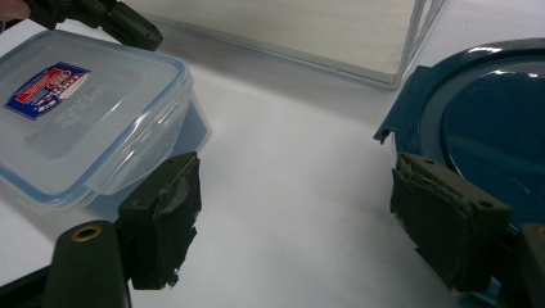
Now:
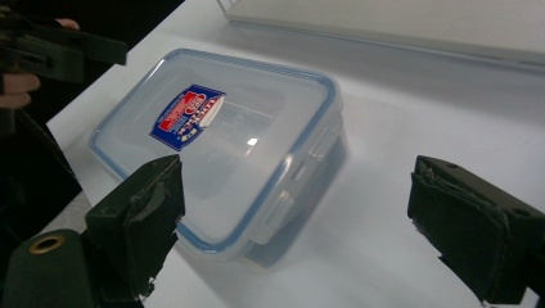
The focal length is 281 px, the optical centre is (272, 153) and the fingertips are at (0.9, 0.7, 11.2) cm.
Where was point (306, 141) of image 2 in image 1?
[153, 110]
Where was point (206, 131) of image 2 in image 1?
[64, 102]
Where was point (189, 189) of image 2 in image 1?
[39, 152]
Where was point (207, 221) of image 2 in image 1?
[52, 177]
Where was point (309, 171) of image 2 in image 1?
[154, 135]
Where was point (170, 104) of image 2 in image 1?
[32, 79]
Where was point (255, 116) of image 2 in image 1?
[113, 90]
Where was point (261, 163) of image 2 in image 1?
[111, 128]
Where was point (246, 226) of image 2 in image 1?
[88, 178]
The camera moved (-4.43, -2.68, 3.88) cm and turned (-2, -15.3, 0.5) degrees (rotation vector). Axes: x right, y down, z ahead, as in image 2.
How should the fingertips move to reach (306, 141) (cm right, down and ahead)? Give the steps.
Same point in image 1: (153, 110)
Lens distortion: small
With the camera's turn undone = (153, 110) rotated by (2, 15.3, -0.5) degrees = (233, 104)
Shift in x = 233 - 306 = -73 px
Pixels from centre = 233 - 272 = -39 px
Depth = (focal length * move right - pixels from centre * move ahead) / shift = (281 * (-4.43) - (-39) * 3.88) / (-73) = (-1244.83 - (-151.32)) / (-73) = -1093.51 / (-73) = 15.0 cm
Right of the camera = (x - centre x) * depth / focal length = (306 - 272) * 15.0 / 281 = 1.8 cm
Down from the camera = (y - centre y) * depth / focal length = (141 - 153) * 15.0 / 281 = -0.6 cm
From the fingertips = (right, down, depth) - fingertips = (1.8, -0.6, 15.0) - (0.9, 0.7, 11.2) = (0.9, -1.3, 3.8) cm
If I closed now, would that point be between the fingertips? no
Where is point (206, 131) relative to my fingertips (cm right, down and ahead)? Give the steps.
Same point in image 1: (64, 102)
Lens distortion: small
With the camera's turn undone = (64, 102) rotated by (2, 15.3, -0.5) degrees = (162, 101)
Shift in x = 162 - 206 = -44 px
Pixels from centre = 162 - 272 = -110 px
Depth = (focal length * move right - pixels from centre * move ahead) / shift = (281 * (-4.43) - (-110) * 3.88) / (-44) = (-1244.83 - (-426.8)) / (-44) = -818.03 / (-44) = 18.6 cm
Right of the camera = (x - centre x) * depth / focal length = (206 - 272) * 18.6 / 281 = -4.4 cm
Down from the camera = (y - centre y) * depth / focal length = (131 - 153) * 18.6 / 281 = -1.5 cm
From the fingertips = (right, down, depth) - fingertips = (-4.4, -1.5, 18.6) - (0.9, 0.7, 11.2) = (-5.3, -2.2, 7.4) cm
If I closed now, would that point be between the fingertips? no
